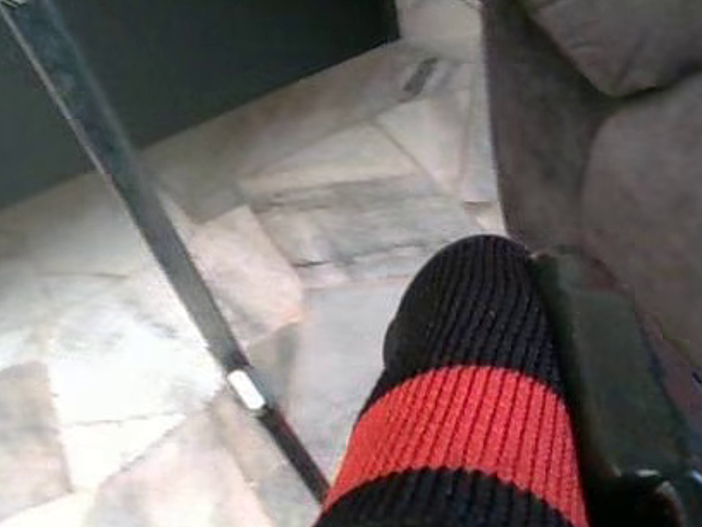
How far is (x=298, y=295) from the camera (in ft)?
3.488

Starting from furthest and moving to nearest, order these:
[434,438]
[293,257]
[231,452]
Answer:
[293,257] → [231,452] → [434,438]

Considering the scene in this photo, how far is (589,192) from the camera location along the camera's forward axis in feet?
2.084

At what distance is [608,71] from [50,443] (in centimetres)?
84.9

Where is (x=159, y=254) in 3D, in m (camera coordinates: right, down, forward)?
(-0.121, -0.006, 0.454)

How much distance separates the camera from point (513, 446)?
0.191ft

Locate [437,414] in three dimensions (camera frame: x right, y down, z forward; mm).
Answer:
(8, 13, 60)

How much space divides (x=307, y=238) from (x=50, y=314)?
1.375ft

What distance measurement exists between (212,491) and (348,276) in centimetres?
37.1

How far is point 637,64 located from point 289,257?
0.667 meters

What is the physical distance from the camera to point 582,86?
61.6 cm

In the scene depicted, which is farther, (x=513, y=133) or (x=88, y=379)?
(x=88, y=379)

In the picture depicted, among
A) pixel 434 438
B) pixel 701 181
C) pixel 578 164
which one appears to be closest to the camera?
pixel 434 438

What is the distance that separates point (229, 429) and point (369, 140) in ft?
1.929

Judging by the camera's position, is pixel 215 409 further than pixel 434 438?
Yes

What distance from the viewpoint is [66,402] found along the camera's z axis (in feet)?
3.332

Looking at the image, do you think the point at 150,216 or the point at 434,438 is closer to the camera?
the point at 434,438

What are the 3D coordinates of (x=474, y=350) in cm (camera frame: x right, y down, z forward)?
(1.1, 0.8, 6.2)

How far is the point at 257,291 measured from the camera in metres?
1.083

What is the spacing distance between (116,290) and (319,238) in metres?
0.333

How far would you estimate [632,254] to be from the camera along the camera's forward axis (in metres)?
0.612

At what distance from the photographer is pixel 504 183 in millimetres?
865

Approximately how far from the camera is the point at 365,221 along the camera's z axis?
1139 millimetres
